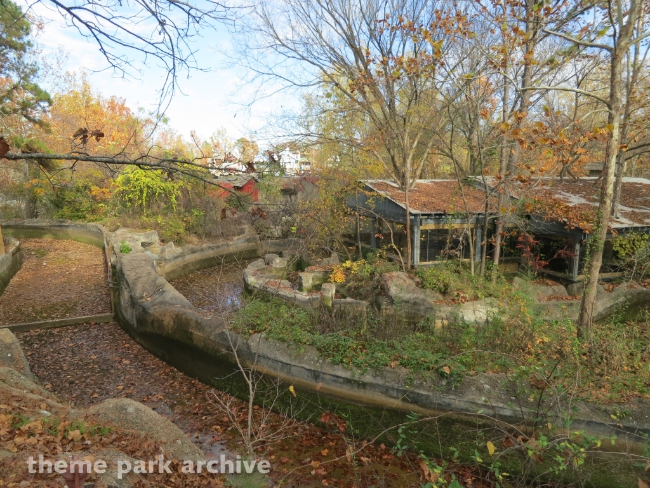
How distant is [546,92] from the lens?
551 inches

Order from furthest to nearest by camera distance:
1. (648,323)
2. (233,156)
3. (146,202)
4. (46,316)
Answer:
(146,202) > (46,316) > (648,323) > (233,156)

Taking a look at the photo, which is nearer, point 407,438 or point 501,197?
point 407,438

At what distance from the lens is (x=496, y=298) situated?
1038 cm

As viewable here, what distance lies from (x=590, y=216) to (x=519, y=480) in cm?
640

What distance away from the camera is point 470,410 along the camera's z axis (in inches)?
213

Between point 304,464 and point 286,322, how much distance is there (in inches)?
102

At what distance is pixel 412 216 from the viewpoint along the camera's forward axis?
1276cm

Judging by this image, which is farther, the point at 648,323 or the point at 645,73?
the point at 645,73

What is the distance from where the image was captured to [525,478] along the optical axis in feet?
11.0

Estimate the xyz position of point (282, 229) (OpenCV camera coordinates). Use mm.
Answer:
(-2323, -809, 21141)

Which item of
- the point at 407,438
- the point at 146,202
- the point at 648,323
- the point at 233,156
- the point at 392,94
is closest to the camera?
the point at 233,156

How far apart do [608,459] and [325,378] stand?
381cm

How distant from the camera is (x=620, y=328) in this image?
7344mm

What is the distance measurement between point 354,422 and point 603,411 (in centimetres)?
336

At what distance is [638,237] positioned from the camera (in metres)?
11.3

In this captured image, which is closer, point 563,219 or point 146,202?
point 563,219

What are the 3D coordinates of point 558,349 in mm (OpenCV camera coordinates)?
(3758, 1693, 6281)

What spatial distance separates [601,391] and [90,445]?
6.19 meters

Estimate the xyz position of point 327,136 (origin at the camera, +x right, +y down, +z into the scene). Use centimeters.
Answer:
(10, -372, 1349)

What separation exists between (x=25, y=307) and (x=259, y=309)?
737 cm

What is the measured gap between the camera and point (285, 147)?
1223 centimetres

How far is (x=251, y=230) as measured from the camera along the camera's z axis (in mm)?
21203
